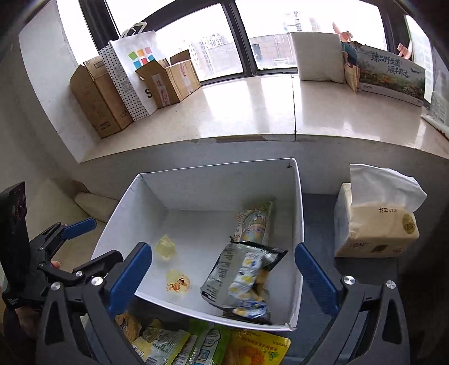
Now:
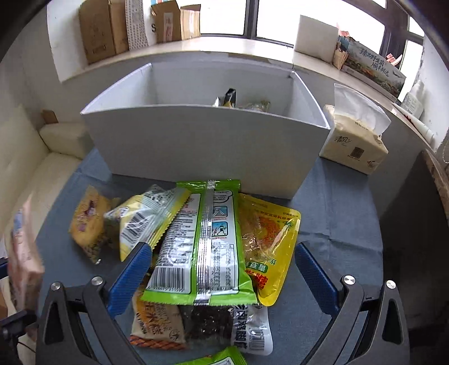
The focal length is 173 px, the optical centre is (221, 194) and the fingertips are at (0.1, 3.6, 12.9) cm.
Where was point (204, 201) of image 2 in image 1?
[196, 344]
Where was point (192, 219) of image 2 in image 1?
[185, 357]
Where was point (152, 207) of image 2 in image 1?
[158, 353]
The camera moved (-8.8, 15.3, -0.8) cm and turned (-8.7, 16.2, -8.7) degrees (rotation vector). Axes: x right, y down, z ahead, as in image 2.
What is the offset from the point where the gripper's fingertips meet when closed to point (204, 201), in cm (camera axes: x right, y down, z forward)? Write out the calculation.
In image 1: (196, 344)
Lens distortion: too large to triangulate
Estimated depth: about 17.6 cm
Right of the camera = (x - centre x) * depth / focal length = (204 - 221) * 17.6 / 173 = -1.7 cm
Down from the camera = (y - centre y) * depth / focal length = (201 - 194) * 17.6 / 173 = 0.7 cm
From the fingertips = (right, down, depth) - fingertips = (-1.7, 0.7, 17.6) - (0.1, 3.6, 12.9) = (-1.8, -2.9, 4.7) cm
Is that point where the fingertips would close? no
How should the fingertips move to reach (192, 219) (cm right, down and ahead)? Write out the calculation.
In image 1: (185, 357)
Lens distortion: too large to triangulate
Estimated depth: about 15.2 cm
Right of the camera = (x - centre x) * depth / focal length = (192 - 221) * 15.2 / 173 = -2.5 cm
Down from the camera = (y - centre y) * depth / focal length = (219 - 194) * 15.2 / 173 = 2.2 cm
From the fingertips = (right, down, depth) - fingertips = (-2.5, 2.2, 15.2) - (0.1, 3.6, 12.9) = (-2.6, -1.4, 2.3) cm
Is that point where the fingertips would close? no
